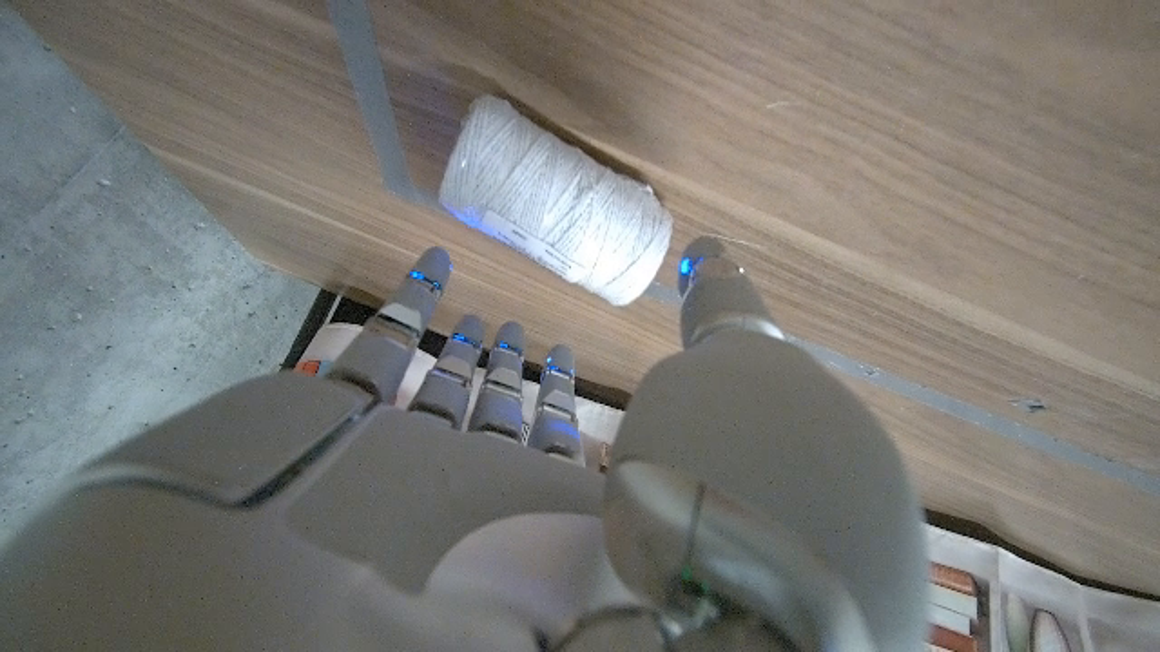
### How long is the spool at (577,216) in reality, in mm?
It measures roughly 98 millimeters.

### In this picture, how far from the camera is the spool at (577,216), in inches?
6.7 inches or so.

